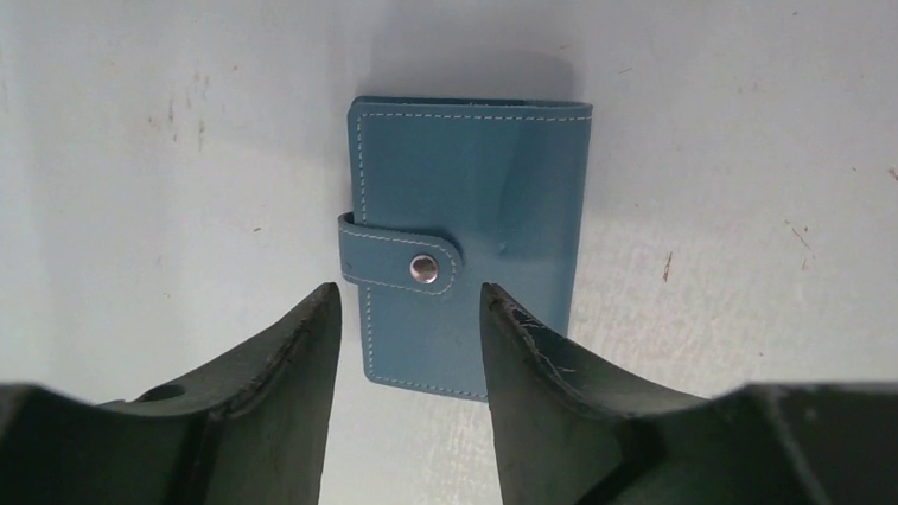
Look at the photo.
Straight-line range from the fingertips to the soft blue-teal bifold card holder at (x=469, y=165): 4.4 centimetres.
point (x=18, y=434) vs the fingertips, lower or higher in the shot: Lower.
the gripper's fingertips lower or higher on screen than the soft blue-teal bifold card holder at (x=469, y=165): Lower.
